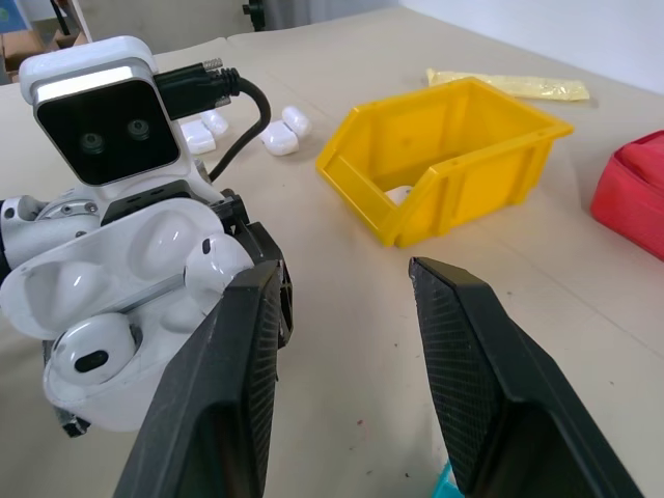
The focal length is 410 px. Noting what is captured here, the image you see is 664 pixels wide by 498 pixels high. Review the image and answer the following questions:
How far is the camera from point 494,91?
1.283 ft

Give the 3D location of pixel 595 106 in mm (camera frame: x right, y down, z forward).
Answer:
(349, -186, 528)

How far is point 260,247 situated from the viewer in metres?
0.163

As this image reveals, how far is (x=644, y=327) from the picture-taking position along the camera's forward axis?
282 mm

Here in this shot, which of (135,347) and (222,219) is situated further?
(222,219)

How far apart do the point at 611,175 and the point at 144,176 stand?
370 mm

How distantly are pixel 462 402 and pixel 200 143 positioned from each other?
426mm

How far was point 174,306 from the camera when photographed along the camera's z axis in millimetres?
119

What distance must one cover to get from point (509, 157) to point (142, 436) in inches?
12.79

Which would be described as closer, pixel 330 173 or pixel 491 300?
pixel 491 300

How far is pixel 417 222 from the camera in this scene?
0.316 m

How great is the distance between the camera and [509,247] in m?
0.338

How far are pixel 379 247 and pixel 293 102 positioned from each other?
0.949 ft

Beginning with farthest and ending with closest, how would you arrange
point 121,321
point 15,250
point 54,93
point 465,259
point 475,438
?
point 465,259 > point 15,250 > point 54,93 > point 121,321 > point 475,438

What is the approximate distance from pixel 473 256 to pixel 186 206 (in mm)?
264

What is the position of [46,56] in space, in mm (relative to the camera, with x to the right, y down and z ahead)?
(-102, -69, 146)

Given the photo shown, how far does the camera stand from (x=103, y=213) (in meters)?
0.183

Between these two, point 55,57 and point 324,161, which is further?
point 324,161

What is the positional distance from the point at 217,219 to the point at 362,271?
20.5cm

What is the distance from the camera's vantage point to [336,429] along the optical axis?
231 millimetres

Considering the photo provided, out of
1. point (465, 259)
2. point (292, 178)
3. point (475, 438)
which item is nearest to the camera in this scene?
point (475, 438)

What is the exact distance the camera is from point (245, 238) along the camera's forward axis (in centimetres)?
16.8

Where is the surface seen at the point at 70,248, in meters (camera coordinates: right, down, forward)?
(-0.068, 0.000, 0.108)
